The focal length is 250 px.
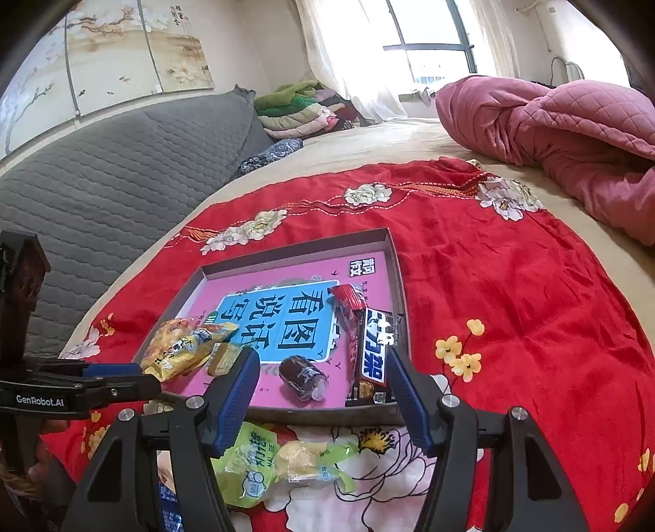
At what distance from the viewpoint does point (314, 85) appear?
158.3cm

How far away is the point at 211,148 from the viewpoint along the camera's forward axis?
105.1 cm

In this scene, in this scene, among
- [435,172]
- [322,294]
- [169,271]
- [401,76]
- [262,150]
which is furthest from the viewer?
[401,76]

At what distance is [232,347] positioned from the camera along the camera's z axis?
21.7 cm

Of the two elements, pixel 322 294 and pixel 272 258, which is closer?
pixel 322 294

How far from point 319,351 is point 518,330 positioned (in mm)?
187

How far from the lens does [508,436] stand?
0.177ft

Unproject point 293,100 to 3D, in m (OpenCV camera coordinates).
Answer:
(-0.231, -1.364, 1.469)

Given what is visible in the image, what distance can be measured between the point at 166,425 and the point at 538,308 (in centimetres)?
28.5

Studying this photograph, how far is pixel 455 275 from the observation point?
230 mm

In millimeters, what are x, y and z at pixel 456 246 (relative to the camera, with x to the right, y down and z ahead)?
(158, -47, 269)

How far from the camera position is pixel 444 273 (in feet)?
0.788

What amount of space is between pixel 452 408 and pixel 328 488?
0.376 feet

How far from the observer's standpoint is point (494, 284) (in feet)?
0.693

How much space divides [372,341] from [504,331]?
130mm

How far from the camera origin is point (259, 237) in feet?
1.487

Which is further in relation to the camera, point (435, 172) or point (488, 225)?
point (435, 172)

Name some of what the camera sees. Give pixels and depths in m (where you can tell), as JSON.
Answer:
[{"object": "red floral blanket", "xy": [512, 307], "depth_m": 0.192}, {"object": "grey tray", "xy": [395, 262], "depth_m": 0.249}, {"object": "red wrapper", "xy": [348, 303]}, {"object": "dark round candy", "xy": [303, 377], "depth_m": 0.172}, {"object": "green packet", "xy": [254, 471], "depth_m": 0.115}]
